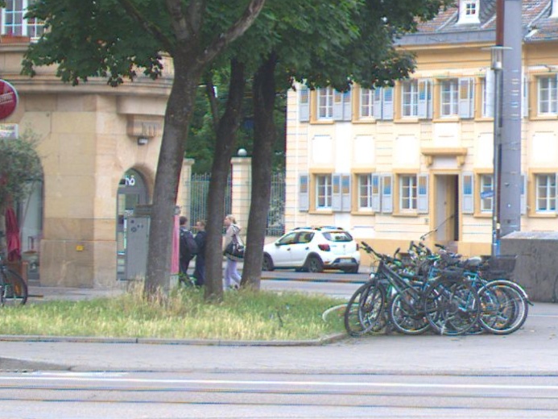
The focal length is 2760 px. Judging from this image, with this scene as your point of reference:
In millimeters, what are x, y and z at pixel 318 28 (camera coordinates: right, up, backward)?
(540, 2470, -37936)

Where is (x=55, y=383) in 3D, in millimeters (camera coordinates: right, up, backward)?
(-1768, -1372, -21996)

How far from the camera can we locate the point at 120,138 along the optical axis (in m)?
63.2

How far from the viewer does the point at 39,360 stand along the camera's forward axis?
84.1 ft

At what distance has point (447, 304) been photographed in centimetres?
3287

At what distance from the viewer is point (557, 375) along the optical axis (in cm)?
2482

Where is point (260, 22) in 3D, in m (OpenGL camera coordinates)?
(-0.25, 2.45, -36.52)

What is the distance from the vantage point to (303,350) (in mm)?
27578

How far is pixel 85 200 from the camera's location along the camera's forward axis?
63.3m

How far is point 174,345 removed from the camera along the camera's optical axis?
28294mm

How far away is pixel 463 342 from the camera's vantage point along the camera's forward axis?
98.6 ft

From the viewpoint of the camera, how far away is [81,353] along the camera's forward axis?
26.8m
